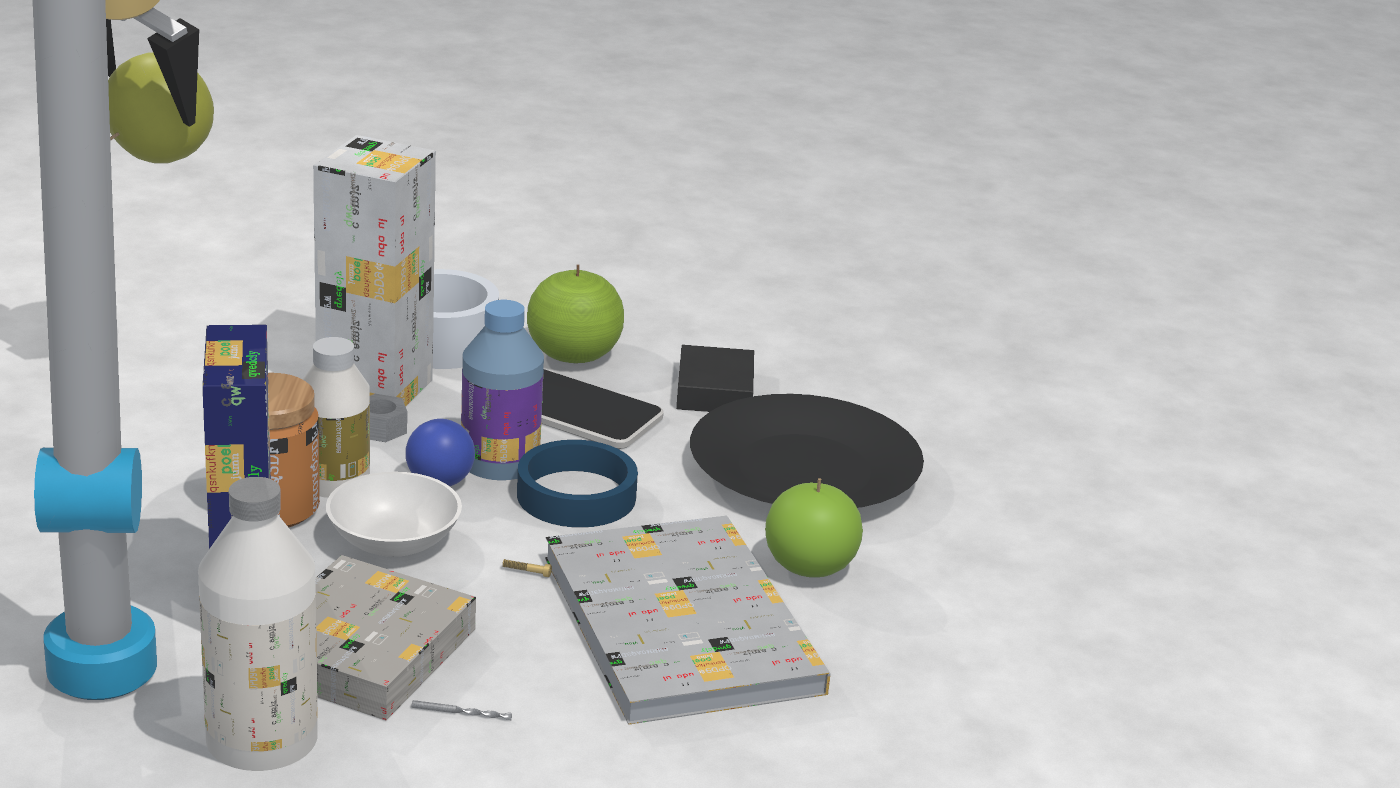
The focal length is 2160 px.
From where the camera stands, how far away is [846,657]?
58.66 inches

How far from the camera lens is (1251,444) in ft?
5.924

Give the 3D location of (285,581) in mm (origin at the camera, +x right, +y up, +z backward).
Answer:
(-246, -111, -1286)

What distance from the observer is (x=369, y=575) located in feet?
4.879

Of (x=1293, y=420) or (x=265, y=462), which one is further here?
(x=1293, y=420)

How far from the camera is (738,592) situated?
151.9 centimetres

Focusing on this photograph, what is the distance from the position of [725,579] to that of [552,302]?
1.220 ft

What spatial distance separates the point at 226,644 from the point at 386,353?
1.511 ft

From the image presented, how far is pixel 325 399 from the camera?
1.590 m

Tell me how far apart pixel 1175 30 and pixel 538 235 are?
1.093 meters

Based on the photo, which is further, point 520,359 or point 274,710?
point 520,359

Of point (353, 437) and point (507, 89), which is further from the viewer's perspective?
point (507, 89)

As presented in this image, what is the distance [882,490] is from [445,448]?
0.337 metres

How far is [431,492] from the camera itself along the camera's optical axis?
160.4cm

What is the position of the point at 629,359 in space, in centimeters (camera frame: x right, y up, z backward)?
(-6.1, 3.0, -186.3)

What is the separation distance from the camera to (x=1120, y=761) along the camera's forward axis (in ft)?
4.618

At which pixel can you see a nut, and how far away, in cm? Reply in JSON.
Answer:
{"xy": [387, 417], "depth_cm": 170.1}

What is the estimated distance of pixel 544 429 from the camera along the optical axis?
174.3cm
